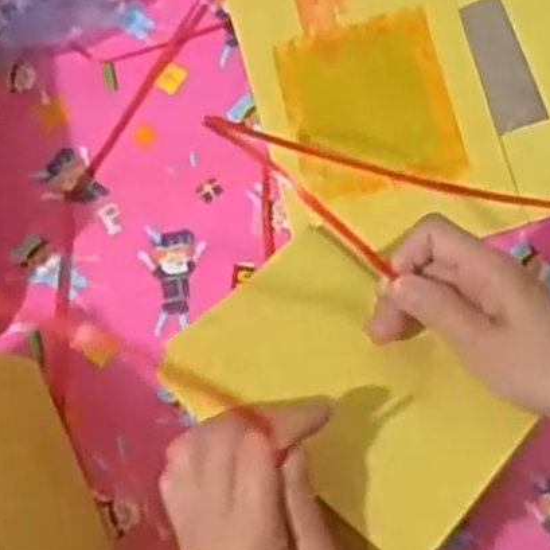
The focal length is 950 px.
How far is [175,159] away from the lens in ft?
2.300

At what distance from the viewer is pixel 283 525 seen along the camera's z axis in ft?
1.349

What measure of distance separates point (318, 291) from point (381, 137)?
8.40 inches

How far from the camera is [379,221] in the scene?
0.658m

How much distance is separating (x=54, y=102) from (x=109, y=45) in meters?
0.061

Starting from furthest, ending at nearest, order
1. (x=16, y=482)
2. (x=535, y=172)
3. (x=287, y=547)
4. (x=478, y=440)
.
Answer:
1. (x=535, y=172)
2. (x=16, y=482)
3. (x=478, y=440)
4. (x=287, y=547)

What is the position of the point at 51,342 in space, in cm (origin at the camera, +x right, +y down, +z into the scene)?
(-15.3, 4.5, 67.4)

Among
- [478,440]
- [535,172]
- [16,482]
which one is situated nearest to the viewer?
[478,440]

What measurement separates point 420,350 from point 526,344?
0.250 ft

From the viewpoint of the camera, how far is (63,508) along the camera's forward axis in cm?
59.2

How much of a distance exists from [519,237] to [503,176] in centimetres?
4.6

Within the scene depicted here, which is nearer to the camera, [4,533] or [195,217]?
[4,533]

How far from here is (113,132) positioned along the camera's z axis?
2.325 ft

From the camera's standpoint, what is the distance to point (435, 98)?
26.99 inches

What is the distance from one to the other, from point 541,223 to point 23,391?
1.199 feet

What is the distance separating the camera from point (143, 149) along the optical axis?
2.311 ft

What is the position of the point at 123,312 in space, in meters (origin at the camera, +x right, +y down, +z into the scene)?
(-0.105, 0.025, 0.676)

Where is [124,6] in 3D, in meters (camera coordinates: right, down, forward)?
(-0.115, -0.206, 0.727)

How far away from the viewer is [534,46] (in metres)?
0.677

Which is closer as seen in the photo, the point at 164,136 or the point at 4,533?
the point at 4,533

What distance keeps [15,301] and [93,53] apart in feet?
0.646

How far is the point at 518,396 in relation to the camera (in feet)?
1.454

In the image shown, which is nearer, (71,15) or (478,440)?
(478,440)
